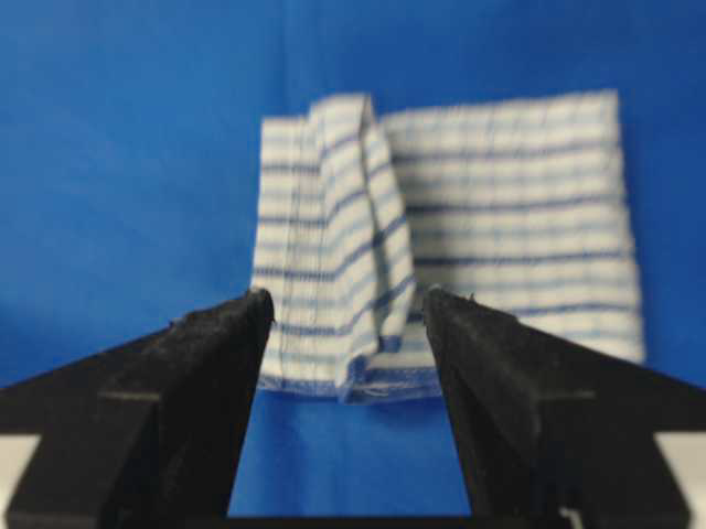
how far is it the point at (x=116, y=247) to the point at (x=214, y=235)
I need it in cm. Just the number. 5.0
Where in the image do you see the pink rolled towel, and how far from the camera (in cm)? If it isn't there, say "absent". absent
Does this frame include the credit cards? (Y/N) N
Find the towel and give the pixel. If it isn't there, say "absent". (x=441, y=241)
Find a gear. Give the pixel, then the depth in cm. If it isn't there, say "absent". absent
